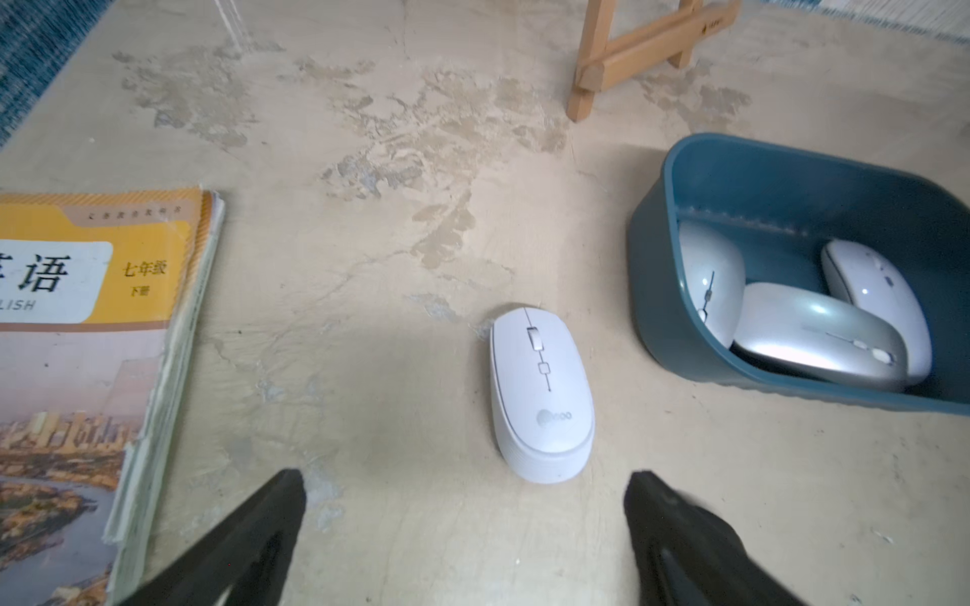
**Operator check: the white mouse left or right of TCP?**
My answer: right.

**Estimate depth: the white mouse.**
It's roughly 190 millimeters from the lens.

